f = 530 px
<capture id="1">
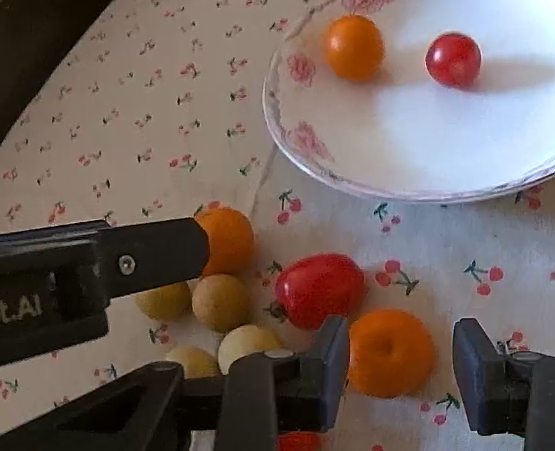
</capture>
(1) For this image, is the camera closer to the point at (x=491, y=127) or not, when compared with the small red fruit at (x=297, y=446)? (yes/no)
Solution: No
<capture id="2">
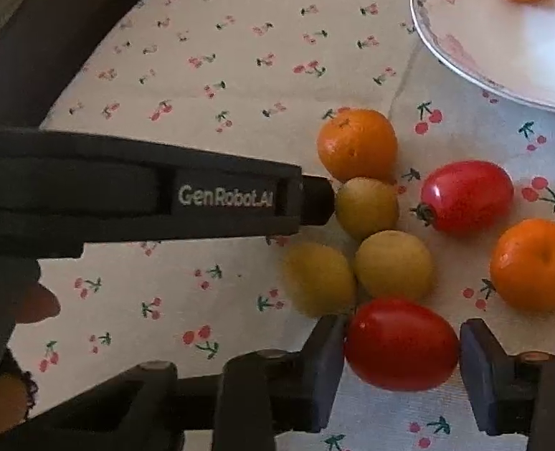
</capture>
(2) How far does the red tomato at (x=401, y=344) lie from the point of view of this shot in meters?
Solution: I'd estimate 0.128 metres.
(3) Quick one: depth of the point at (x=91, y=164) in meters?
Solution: The depth is 0.096 metres.
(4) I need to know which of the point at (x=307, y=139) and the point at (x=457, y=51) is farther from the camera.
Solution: The farther one is the point at (x=307, y=139).
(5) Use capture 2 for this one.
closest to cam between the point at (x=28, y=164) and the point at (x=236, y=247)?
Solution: The point at (x=28, y=164) is in front.
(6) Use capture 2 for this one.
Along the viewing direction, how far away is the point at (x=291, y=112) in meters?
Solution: Somewhere near 0.276 metres.
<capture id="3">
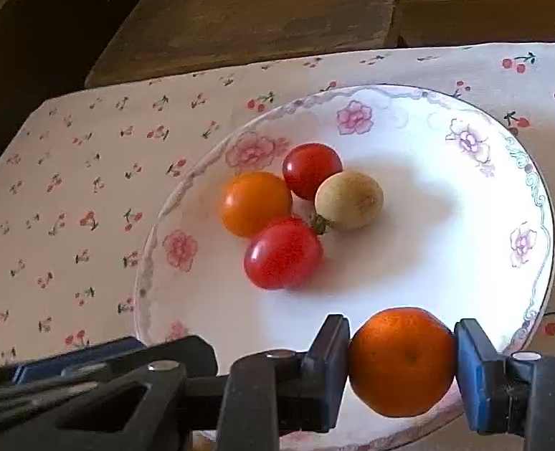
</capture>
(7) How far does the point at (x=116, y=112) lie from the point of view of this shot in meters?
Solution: It's 0.405 metres away.
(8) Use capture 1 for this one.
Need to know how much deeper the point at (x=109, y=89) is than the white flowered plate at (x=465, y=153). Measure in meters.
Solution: Something like 0.152 metres.
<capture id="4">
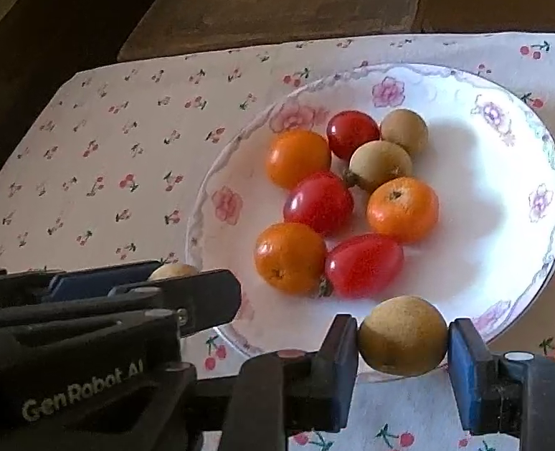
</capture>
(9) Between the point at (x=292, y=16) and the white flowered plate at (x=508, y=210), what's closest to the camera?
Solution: It looks like the white flowered plate at (x=508, y=210) is nearer.
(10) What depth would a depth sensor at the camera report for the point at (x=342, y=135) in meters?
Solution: The depth is 0.281 metres.
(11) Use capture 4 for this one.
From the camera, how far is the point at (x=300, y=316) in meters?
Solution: Estimated at 0.251 metres.
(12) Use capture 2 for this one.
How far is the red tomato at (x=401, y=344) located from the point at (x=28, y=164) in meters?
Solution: Best guess: 0.094 metres.
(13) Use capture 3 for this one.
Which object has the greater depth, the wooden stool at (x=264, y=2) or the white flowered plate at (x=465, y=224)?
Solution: The wooden stool is farther.
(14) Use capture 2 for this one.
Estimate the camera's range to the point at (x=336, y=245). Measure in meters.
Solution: The depth is 0.226 metres.
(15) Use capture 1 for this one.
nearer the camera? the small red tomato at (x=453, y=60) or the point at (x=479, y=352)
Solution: The point at (x=479, y=352).
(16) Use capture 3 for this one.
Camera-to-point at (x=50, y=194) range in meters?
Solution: The camera is 0.378 metres from the point at (x=50, y=194).
